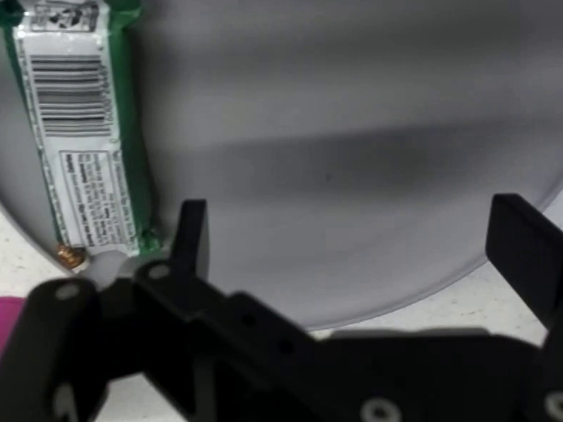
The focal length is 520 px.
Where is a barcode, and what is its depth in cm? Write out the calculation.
Position in the image: (69, 78)
Edge pixels: (69, 55), (71, 136)
Apparent size = √((71 − 69)² + (136 − 55)²) = 81 px
True size ≈ 3.1 cm
Distance = focal length × true size ÷ apparent size = 520 × 3.1 ÷ 81 = 19.9 cm
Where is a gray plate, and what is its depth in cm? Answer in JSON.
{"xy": [384, 44], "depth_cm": 21.2}
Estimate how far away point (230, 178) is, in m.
0.24
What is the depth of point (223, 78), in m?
0.21
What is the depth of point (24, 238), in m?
0.26
